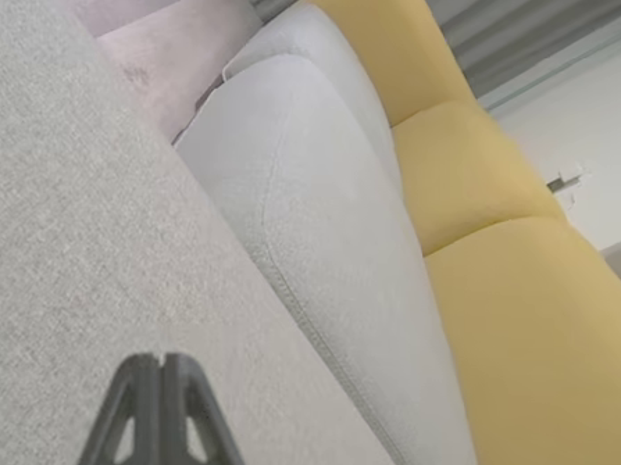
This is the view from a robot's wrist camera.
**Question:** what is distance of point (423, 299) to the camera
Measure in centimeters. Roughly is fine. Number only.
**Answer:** 110

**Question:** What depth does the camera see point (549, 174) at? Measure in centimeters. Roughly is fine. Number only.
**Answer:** 261

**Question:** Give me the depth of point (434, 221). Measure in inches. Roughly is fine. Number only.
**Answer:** 75

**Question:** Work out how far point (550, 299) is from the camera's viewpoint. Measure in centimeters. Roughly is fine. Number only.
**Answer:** 138

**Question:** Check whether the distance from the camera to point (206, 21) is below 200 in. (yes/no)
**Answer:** yes

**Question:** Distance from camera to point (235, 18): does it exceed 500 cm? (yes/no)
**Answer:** no

